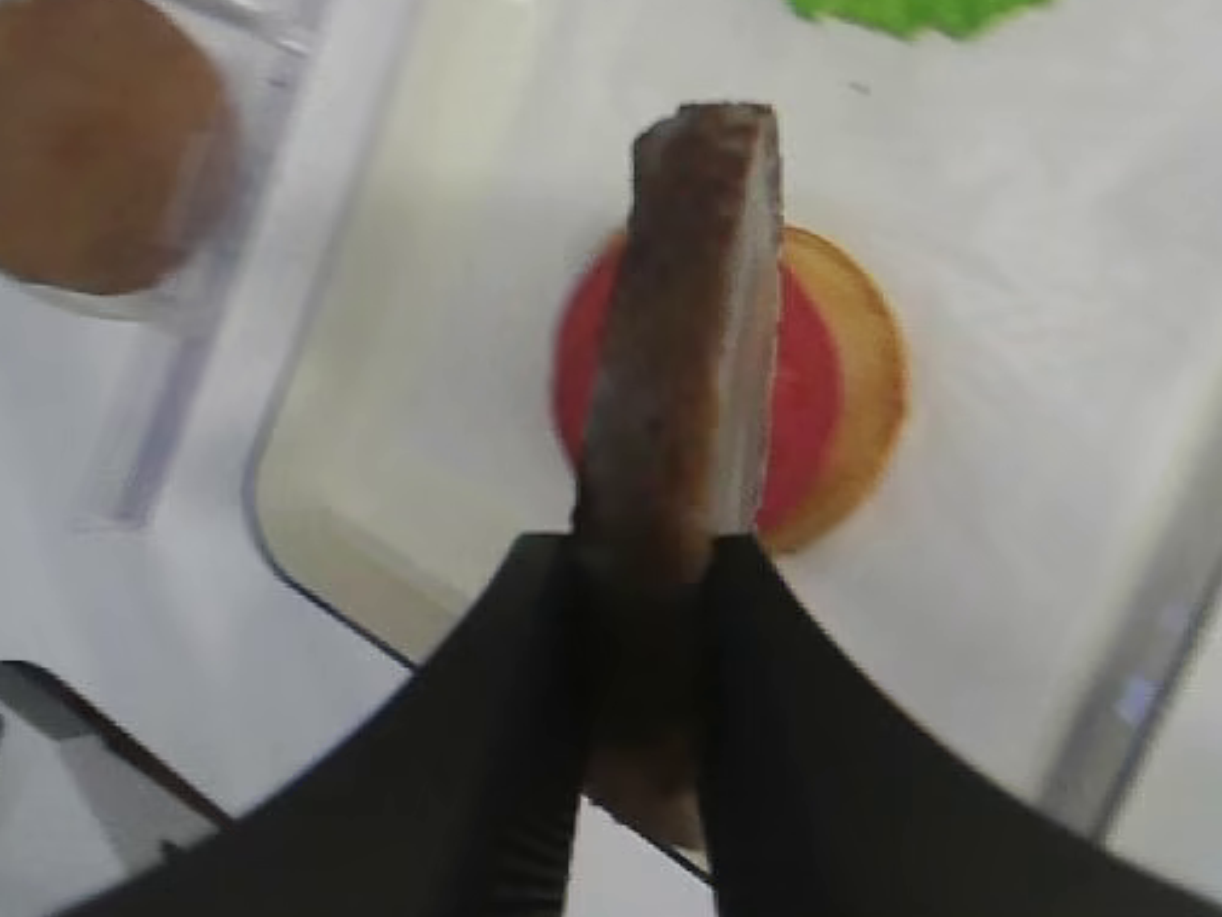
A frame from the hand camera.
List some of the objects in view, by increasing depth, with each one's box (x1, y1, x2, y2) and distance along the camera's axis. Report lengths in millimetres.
- tan bread slice: [573, 104, 782, 847], 107 mm
- red tomato slice: [554, 244, 842, 530], 301 mm
- tan bread slice: [765, 227, 910, 554], 301 mm

